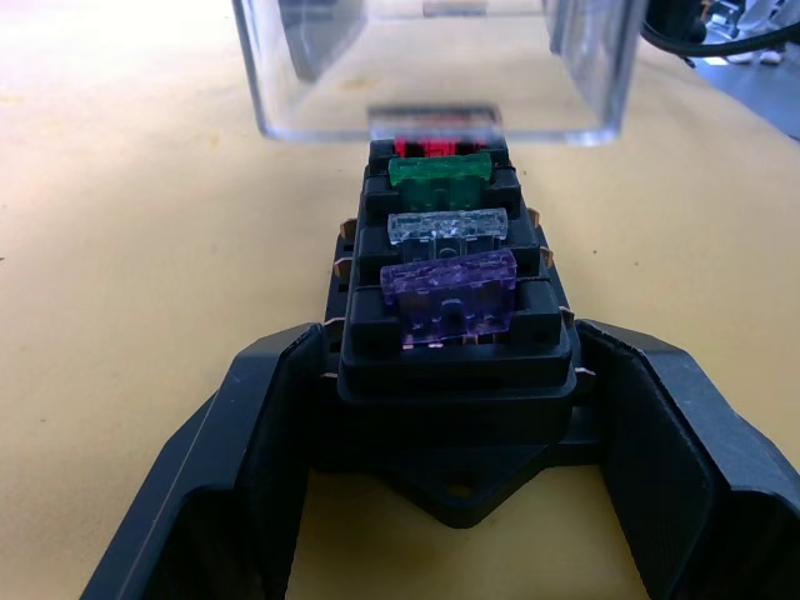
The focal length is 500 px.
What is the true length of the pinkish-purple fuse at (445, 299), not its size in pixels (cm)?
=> 2.1 cm
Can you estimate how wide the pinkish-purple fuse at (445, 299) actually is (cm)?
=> 1.4 cm
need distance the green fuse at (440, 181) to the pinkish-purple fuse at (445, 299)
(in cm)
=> 3.8 cm
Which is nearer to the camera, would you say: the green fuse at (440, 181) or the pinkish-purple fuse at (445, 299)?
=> The pinkish-purple fuse
